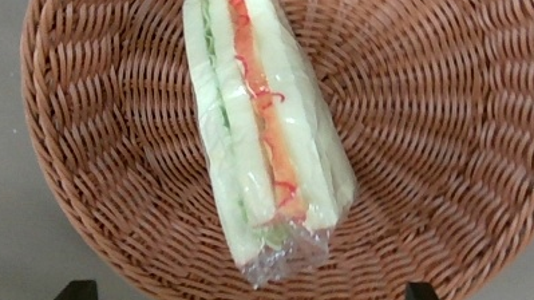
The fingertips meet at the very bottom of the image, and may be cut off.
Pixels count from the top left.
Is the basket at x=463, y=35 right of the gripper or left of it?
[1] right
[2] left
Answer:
1
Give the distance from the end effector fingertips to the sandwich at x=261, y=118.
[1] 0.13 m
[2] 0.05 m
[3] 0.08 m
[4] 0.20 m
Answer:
3
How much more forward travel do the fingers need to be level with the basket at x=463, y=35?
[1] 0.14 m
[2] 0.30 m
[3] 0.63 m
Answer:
1
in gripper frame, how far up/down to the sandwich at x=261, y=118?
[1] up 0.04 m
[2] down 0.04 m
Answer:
1
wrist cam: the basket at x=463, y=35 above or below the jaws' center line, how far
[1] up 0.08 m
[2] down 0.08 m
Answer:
1
